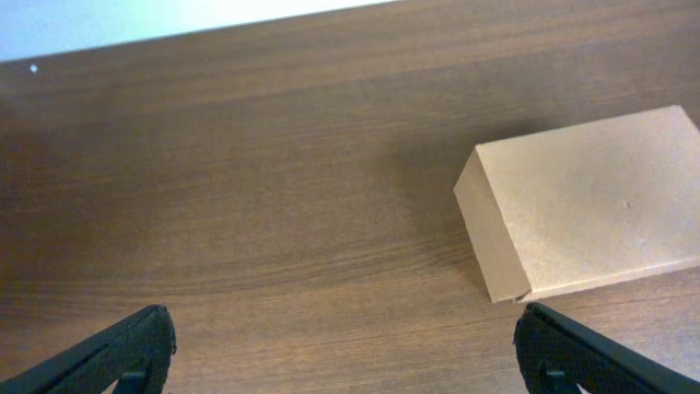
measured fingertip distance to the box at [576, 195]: 281 millimeters
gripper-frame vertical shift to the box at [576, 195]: 57 millimeters down
